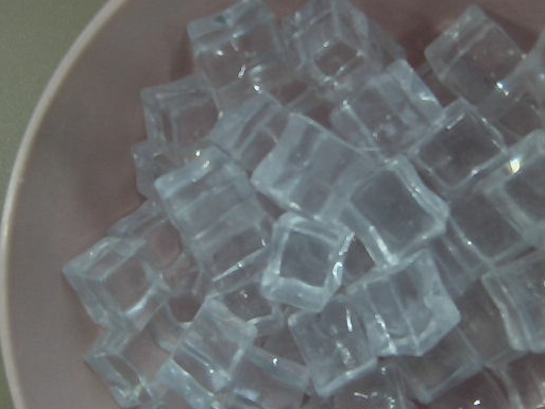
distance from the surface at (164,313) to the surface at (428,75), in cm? approx. 11.0 centimeters
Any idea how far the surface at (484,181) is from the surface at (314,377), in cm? approx. 7.7 centimeters
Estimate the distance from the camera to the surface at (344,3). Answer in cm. approx. 14.3 centimeters
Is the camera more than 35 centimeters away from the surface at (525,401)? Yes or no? no
